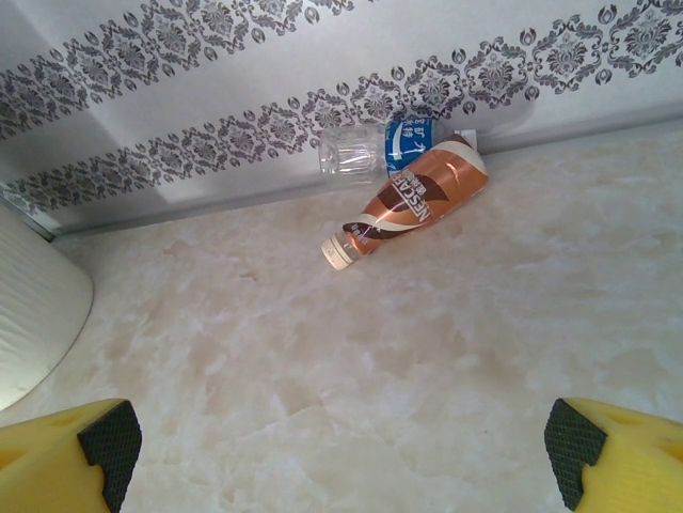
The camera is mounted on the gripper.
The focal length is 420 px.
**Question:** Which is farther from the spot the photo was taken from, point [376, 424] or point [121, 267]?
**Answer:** point [121, 267]

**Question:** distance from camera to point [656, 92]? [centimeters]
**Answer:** 38.0 centimetres

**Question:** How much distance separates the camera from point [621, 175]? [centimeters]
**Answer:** 35.7 centimetres

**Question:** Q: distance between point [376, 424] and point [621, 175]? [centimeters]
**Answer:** 29.3 centimetres

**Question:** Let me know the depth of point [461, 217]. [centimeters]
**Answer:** 39.9 centimetres

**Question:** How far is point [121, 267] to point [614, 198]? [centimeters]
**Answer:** 59.2 centimetres

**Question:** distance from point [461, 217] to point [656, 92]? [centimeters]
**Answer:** 20.8 centimetres

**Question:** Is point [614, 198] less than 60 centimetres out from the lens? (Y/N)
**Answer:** Y

